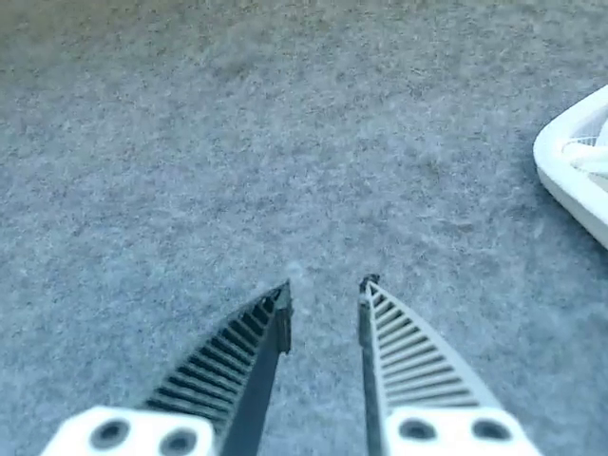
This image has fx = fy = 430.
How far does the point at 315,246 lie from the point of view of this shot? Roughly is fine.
Approximately 0.22m.
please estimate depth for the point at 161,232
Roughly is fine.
0.24m from the camera.
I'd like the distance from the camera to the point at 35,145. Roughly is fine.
I'd estimate 0.29m.
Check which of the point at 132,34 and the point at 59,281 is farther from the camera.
Looks like the point at 132,34.
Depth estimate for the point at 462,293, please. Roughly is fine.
Its depth is about 0.19m.
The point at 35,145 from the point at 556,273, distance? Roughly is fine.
My estimate is 0.32m.
